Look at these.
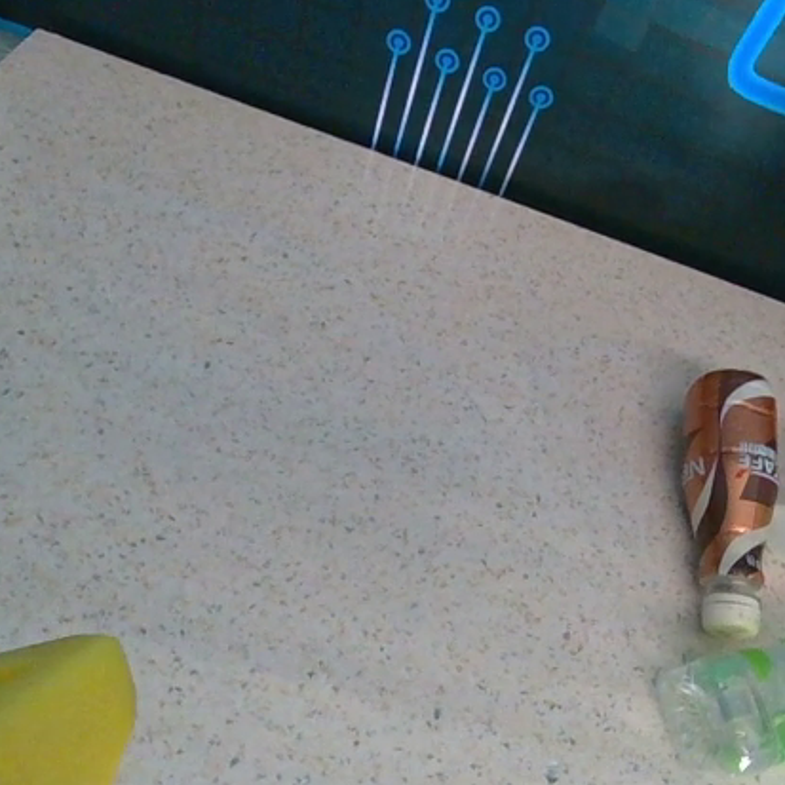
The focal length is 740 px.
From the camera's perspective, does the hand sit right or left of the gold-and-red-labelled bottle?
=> left
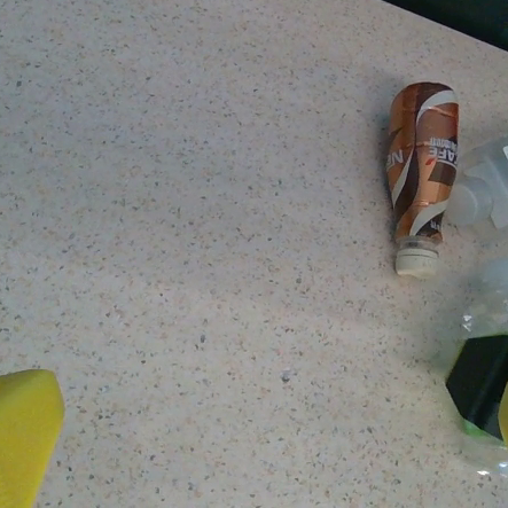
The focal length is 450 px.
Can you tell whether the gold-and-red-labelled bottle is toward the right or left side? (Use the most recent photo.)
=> right
